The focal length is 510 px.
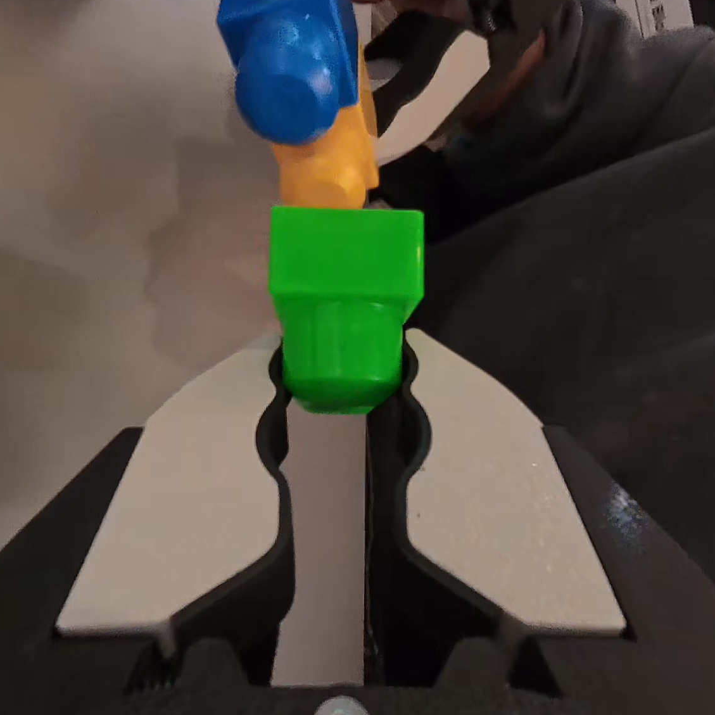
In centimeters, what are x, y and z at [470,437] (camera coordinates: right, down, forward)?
(2.0, 1.4, 9.1)

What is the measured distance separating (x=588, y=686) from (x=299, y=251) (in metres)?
0.083

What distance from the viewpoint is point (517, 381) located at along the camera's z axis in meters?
0.361

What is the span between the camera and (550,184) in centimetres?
42.1

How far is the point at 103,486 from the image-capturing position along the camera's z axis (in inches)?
3.14

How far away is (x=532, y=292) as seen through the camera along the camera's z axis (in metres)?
0.375

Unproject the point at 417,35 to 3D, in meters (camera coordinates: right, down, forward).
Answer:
(0.025, -0.133, 0.218)

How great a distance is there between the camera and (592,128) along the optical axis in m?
0.389

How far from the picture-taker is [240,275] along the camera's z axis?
0.278 m

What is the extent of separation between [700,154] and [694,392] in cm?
16.6

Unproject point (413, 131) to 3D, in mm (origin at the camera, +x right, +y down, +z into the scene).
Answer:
(22, -90, 207)

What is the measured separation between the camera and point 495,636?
6.2cm

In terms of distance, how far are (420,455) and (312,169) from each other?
10.0 cm

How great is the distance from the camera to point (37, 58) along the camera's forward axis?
0.216 m

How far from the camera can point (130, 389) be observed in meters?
0.219
